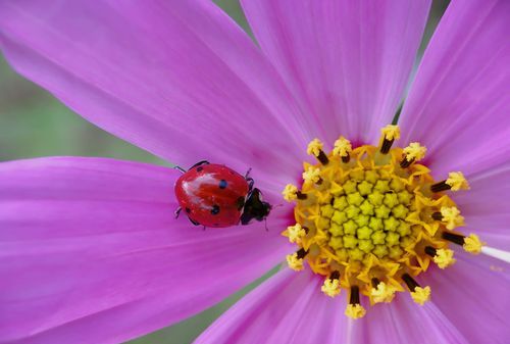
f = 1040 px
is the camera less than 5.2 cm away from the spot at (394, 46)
no
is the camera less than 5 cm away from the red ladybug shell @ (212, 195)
no
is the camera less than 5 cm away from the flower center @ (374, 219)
no
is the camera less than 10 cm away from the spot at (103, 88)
yes
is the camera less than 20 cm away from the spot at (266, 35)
yes
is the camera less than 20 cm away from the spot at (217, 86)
yes
